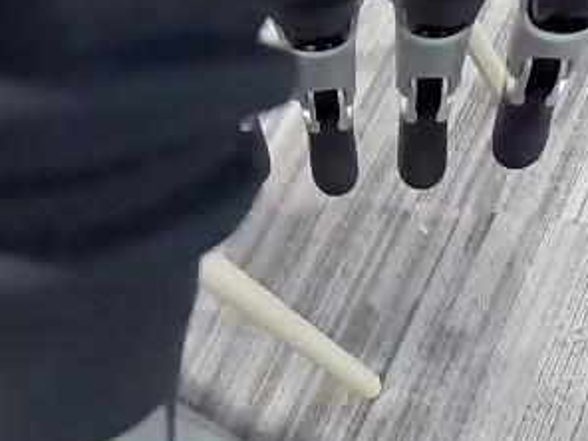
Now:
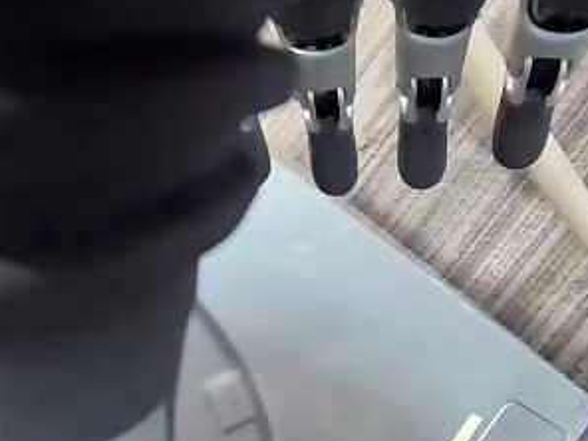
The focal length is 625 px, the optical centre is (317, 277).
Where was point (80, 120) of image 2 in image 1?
on the gripper
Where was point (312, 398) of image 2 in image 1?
out of view
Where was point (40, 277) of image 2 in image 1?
on the gripper
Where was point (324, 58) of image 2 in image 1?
on the gripper
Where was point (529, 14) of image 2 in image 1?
on the gripper
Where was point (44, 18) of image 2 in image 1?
on the gripper
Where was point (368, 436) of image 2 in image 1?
out of view
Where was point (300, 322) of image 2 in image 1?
out of view
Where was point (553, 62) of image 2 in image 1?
on the gripper
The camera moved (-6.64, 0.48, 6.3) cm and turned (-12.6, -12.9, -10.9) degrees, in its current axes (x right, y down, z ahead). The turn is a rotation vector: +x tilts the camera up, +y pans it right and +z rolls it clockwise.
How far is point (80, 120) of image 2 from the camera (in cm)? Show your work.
Same point in image 1: it moves with the camera, so can't triangulate
Estimated depth ≈ 5.0 cm
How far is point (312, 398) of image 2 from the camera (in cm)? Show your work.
Same point in image 1: out of view, so can't triangulate
Estimated depth ≈ 27.4 cm
